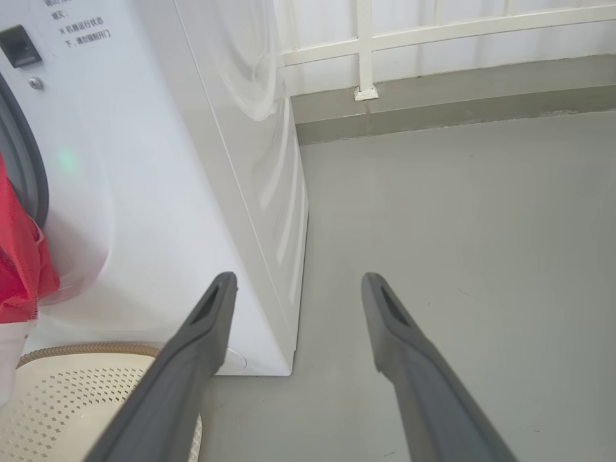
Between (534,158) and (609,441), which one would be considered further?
(534,158)

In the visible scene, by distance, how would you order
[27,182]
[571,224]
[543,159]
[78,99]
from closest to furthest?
[78,99] < [27,182] < [571,224] < [543,159]

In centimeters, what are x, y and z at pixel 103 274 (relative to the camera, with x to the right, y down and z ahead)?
(-20.7, 4.4, 30.2)

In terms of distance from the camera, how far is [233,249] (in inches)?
10.67

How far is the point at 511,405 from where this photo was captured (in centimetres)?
39.2

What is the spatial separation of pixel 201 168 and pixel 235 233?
68mm

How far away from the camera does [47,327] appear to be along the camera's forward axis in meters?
0.386

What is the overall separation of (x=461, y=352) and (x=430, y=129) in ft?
2.382

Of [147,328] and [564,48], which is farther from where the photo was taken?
[564,48]

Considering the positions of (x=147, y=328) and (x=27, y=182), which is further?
(x=147, y=328)

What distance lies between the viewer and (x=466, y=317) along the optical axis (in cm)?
49.8

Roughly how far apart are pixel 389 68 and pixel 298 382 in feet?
3.450

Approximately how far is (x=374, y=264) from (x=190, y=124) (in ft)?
1.538

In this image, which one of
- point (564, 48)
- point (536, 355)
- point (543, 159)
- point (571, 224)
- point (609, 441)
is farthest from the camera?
point (564, 48)

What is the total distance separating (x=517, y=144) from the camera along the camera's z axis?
0.846 metres

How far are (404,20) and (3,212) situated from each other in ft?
3.594

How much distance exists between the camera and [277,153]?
47.0 centimetres

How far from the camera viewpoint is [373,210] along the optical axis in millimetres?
736

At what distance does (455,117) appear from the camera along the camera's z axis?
37.84 inches

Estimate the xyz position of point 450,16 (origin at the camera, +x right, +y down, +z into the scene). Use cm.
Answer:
(41.3, -62.5, 97.6)

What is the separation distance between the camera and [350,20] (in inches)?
38.52

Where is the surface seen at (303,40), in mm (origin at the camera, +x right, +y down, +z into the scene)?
(-15, -591, 1020)

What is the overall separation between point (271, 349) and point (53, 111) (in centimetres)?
31.9
